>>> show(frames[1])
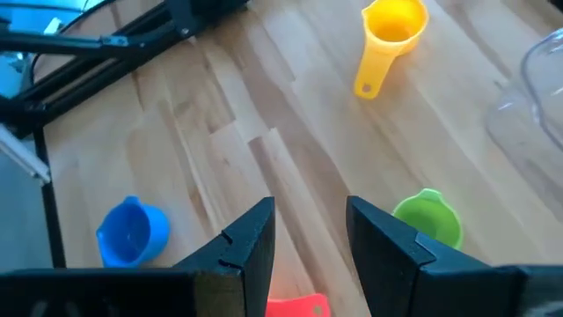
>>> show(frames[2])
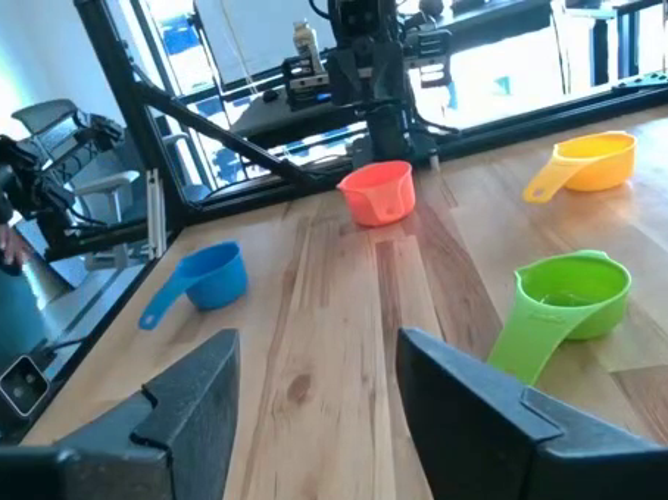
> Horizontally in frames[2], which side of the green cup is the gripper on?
Left.
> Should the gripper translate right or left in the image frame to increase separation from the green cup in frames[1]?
Left.
